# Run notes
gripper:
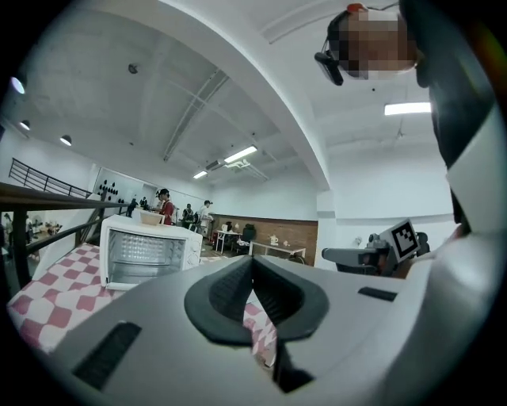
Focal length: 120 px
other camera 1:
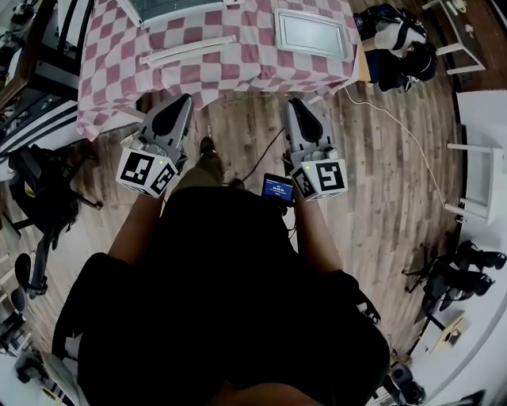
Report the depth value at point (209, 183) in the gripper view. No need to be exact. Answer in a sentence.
Relative to the camera, point (209, 183) in the gripper view sits at a depth of 6.2 m.
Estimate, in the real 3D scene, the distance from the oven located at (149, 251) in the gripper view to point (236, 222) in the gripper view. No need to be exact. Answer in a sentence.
The 3D distance between the oven located at (149, 251) in the gripper view and point (236, 222) in the gripper view comes to 4.2 m.
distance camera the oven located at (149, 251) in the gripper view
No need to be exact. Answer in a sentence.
The z-distance from the camera to the oven located at (149, 251) in the gripper view is 0.5 m.
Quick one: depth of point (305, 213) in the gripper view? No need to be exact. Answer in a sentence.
The estimated depth of point (305, 213) in the gripper view from the camera is 3.1 m.
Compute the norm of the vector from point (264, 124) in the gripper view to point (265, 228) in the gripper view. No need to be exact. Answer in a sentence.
Taking depth into account, point (264, 124) in the gripper view and point (265, 228) in the gripper view are 3.0 m apart.
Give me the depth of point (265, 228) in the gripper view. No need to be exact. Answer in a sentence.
From the lens, point (265, 228) in the gripper view is about 3.8 m away.
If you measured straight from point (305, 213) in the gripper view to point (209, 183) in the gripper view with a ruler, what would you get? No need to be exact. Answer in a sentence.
The 3D distance between point (305, 213) in the gripper view and point (209, 183) in the gripper view comes to 5.1 m.
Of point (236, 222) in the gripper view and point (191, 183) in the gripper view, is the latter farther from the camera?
Yes
